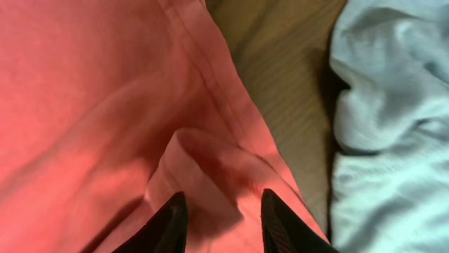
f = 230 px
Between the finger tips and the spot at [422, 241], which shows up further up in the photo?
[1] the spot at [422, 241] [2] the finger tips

2

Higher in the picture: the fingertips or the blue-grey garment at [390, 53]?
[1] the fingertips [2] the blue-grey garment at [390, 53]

2

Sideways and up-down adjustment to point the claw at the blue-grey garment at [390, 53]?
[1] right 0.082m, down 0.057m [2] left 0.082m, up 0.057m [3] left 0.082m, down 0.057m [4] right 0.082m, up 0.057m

4

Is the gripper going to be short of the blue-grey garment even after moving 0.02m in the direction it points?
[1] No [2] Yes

2

